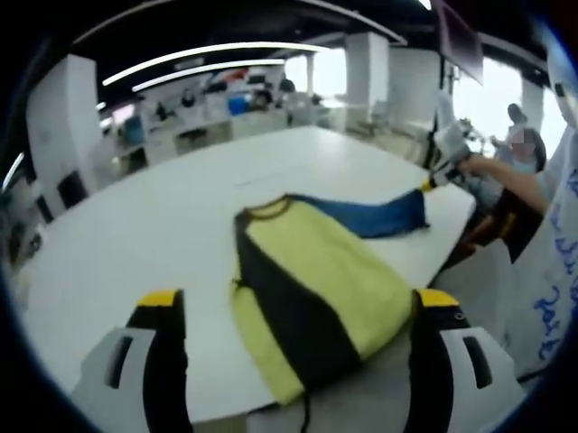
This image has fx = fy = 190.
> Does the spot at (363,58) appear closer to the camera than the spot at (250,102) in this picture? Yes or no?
No.
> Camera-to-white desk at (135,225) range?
458 mm.
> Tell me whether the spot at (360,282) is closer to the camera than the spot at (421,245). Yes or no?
Yes.
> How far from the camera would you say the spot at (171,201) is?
560 mm.
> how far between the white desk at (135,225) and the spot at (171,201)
154 mm.
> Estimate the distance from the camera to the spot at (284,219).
461 mm.
